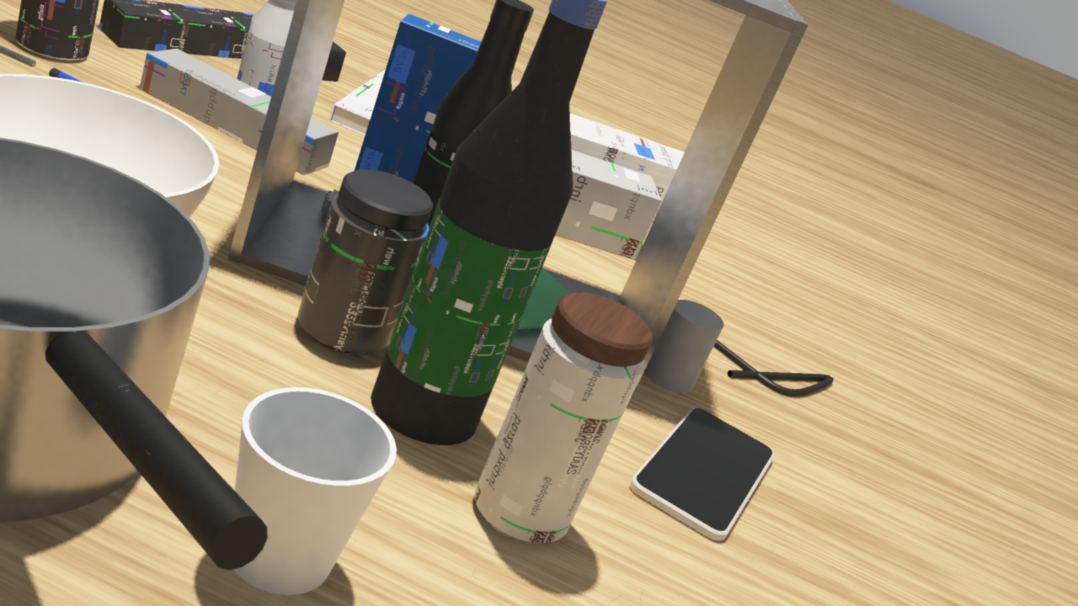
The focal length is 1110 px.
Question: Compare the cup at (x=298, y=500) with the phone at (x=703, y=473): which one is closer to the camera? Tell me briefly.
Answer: Pretty sure it's the cup.

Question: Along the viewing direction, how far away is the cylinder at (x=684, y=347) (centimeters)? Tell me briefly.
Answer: Around 90.2 cm.

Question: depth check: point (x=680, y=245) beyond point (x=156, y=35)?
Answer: No.

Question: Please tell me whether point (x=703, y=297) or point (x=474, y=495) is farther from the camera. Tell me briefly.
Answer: Point (x=703, y=297) sits farther back.

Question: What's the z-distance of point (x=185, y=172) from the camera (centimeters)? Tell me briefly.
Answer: Close to 83.8 cm.

